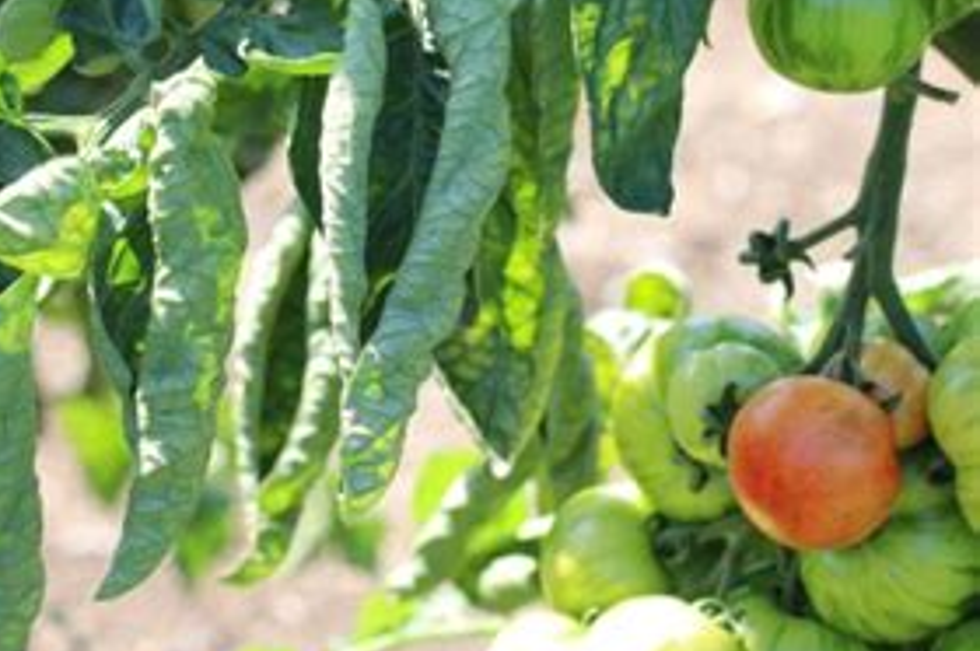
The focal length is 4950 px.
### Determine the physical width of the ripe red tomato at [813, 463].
4.2 centimetres

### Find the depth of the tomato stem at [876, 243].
124.4 centimetres

